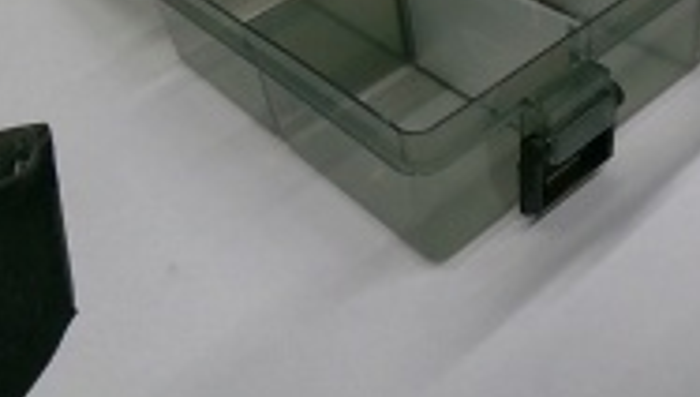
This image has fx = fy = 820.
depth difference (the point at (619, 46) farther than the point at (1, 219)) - 4 inches
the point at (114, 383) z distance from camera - 7 inches
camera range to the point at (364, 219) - 8 inches
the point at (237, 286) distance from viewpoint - 8 inches
